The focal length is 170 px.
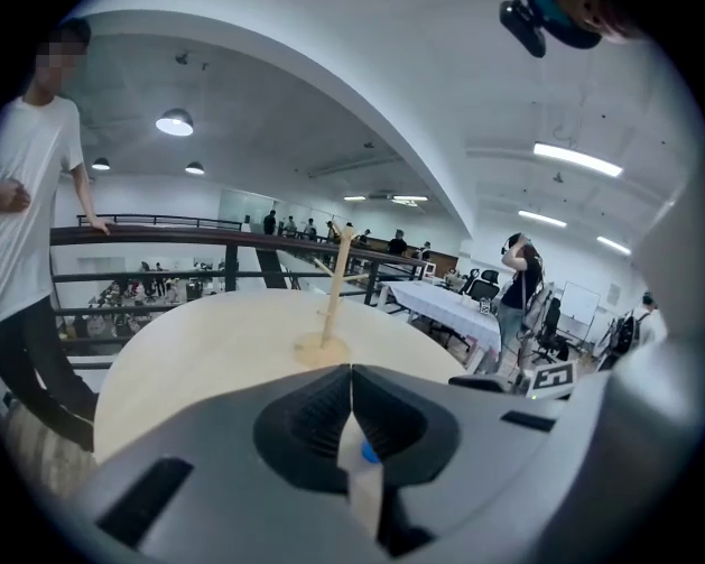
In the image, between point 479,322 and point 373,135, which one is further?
point 373,135

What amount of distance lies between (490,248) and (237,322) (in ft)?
19.45

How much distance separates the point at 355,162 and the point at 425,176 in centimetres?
305.4

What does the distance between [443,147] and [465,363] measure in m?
2.94

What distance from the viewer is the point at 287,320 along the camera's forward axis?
1.823ft

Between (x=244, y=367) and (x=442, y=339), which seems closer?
(x=244, y=367)

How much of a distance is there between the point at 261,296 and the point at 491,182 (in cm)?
508.2

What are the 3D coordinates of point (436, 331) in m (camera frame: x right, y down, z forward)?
(1.319, 0.776, 2.442)

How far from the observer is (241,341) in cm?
38.9

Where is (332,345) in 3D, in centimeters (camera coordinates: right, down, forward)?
(-5.9, 18.7, 47.3)

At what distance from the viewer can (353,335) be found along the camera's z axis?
0.57m

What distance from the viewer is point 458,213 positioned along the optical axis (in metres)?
2.84

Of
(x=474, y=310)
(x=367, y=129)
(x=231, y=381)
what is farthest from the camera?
(x=367, y=129)

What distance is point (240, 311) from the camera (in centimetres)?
52.0

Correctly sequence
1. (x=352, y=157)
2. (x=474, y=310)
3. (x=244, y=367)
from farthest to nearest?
(x=352, y=157) → (x=474, y=310) → (x=244, y=367)

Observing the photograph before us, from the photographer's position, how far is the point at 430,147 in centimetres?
159.3

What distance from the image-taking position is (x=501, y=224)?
3917 mm

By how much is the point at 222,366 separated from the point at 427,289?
165.7 cm

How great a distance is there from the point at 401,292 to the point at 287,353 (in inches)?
41.70

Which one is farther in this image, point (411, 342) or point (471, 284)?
point (471, 284)

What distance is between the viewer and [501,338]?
1.07 m

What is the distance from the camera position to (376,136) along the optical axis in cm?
281.9

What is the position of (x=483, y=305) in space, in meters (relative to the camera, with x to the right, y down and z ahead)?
(1.072, 0.193, 1.176)
